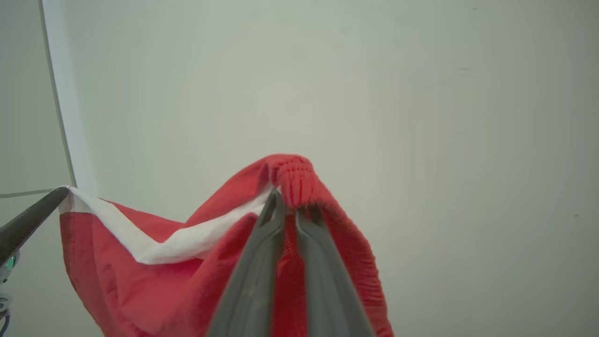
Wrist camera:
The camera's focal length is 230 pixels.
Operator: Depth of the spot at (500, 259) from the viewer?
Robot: Close to 17.2 inches.
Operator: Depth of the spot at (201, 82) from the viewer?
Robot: Close to 20.8 inches.
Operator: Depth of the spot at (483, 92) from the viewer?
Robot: Close to 16.3 inches.
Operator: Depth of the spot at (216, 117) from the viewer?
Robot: Close to 21.4 inches.
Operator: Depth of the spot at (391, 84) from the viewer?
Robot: Close to 17.8 inches.
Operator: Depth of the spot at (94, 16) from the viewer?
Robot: Close to 21.1 inches.
